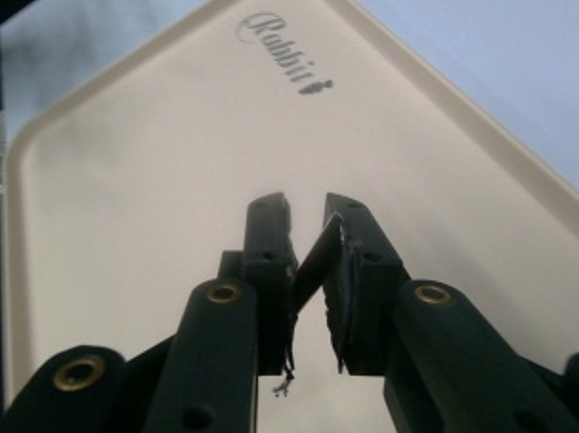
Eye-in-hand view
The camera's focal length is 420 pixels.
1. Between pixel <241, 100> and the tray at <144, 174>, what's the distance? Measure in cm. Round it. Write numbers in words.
Eight centimetres
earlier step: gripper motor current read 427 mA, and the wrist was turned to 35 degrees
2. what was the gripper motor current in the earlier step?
the gripper motor current was 427 mA.
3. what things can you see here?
black gripper, cream tray, pale blue surface
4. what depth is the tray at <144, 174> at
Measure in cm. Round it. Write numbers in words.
Twenty-six centimetres
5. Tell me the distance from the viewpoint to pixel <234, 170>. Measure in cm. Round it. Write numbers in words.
Twenty-four centimetres
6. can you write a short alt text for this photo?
a black robot gripper hovers over an empty cream tray with a printed logo.
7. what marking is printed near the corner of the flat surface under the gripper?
the word rabbit in grey lettering
